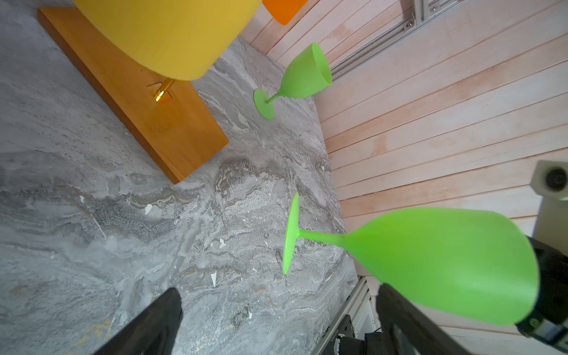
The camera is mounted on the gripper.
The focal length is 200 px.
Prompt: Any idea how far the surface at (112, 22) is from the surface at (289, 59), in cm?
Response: 63.2cm

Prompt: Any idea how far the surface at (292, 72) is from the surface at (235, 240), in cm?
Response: 32.2cm

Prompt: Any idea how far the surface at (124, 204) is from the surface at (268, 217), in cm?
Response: 24.3cm

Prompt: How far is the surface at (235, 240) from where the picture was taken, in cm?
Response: 33.6cm

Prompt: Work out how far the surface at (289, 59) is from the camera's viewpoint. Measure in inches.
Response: 25.1in

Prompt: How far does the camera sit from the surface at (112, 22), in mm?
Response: 92mm

